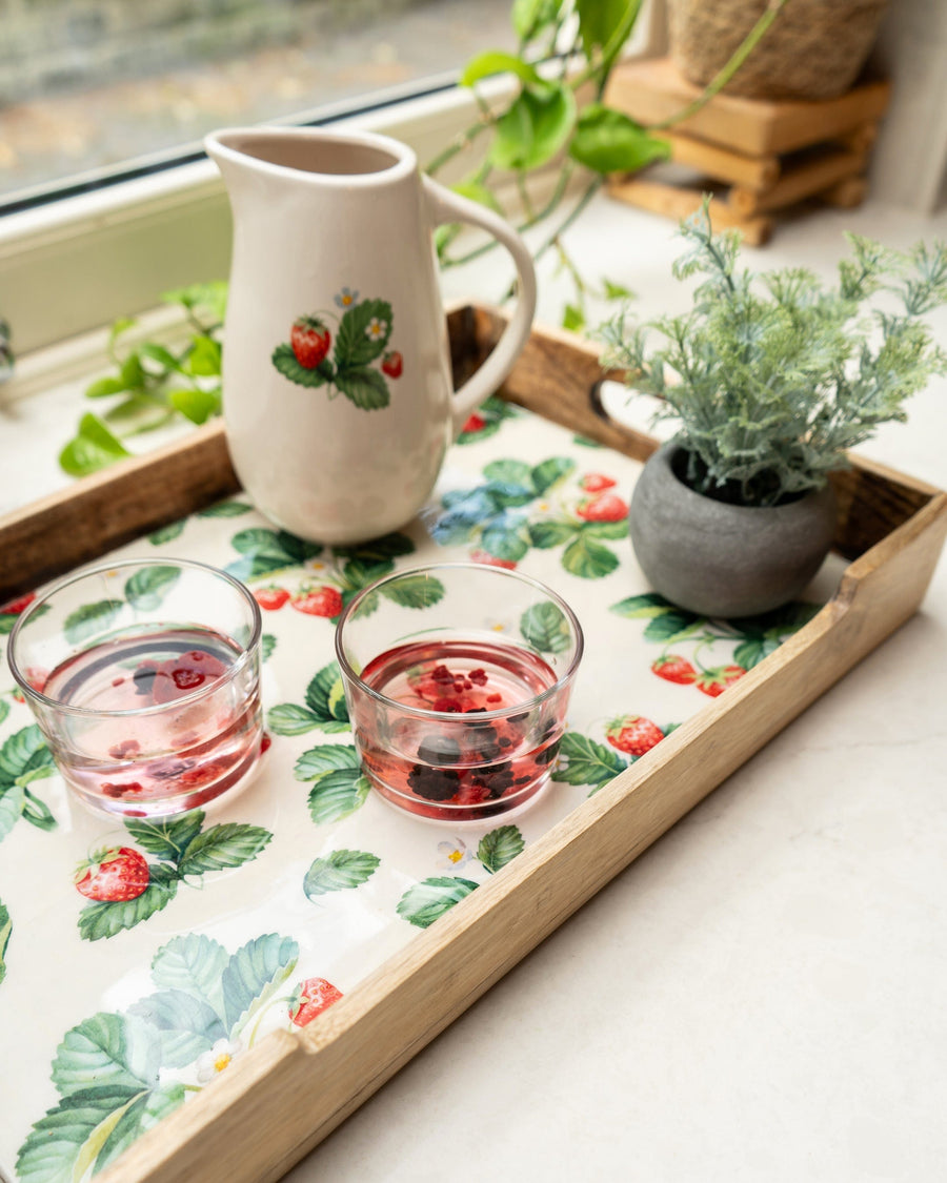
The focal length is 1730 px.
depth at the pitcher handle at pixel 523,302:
81.9 cm
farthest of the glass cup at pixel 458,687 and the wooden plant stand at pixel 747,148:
the wooden plant stand
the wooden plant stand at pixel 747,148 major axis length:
19.1 cm
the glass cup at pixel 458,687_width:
9.5 cm
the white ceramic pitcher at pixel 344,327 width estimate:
18.3 cm
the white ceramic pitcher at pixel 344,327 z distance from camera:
75.8 cm
